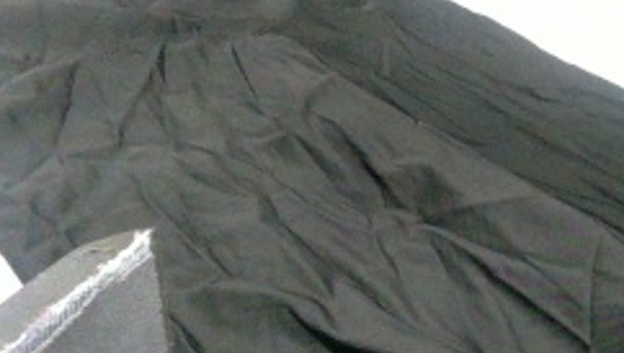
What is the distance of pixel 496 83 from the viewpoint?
320mm

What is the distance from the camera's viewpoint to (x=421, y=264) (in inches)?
7.94

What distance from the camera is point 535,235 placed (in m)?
0.20

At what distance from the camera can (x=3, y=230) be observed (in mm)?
195

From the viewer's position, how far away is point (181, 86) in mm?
271

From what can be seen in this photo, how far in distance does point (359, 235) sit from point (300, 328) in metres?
0.05

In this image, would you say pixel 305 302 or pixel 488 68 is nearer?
pixel 305 302

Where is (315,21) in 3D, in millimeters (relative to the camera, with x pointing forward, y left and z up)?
(336, -4, 90)

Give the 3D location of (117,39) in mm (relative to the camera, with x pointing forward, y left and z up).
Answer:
(289, 92, 65)

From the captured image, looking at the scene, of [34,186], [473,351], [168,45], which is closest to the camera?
[473,351]

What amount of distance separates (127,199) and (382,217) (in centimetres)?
9.4

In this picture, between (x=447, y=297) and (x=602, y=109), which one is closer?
(x=447, y=297)

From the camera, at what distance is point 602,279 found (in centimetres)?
18.5

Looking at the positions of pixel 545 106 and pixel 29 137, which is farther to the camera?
pixel 545 106

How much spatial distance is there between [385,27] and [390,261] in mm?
194

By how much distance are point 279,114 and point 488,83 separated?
0.429ft

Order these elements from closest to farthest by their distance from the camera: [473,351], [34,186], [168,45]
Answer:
[473,351]
[34,186]
[168,45]

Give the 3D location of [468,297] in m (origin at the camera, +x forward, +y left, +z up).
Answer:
(0.191, -0.055, -0.043)

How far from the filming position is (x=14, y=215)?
20.1 cm

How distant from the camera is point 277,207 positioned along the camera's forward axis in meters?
0.22

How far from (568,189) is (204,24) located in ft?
0.68

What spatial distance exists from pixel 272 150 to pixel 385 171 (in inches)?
1.95

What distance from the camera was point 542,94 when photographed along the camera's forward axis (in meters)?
0.32
